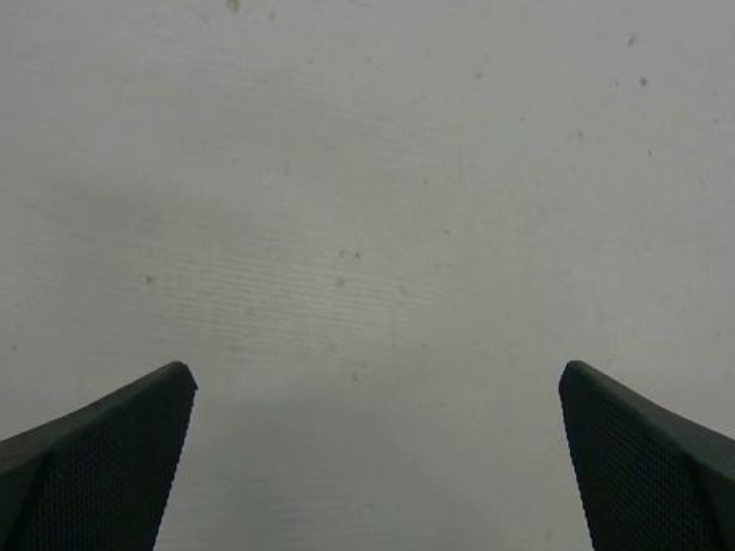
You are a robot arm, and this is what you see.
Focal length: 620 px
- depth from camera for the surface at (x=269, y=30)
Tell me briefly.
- It's 29.4 cm away.
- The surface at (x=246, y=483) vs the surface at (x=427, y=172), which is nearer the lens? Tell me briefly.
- The surface at (x=246, y=483), I think.
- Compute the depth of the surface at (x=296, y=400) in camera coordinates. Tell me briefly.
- 28.0 cm.
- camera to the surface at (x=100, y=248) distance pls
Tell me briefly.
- About 25.5 cm.
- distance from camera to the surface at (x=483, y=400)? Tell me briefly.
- It's about 31.9 cm away.
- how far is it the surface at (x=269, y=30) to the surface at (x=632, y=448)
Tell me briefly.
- Around 26.2 cm, point to point.
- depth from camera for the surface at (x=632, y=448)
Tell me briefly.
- Looks like 8.9 cm.
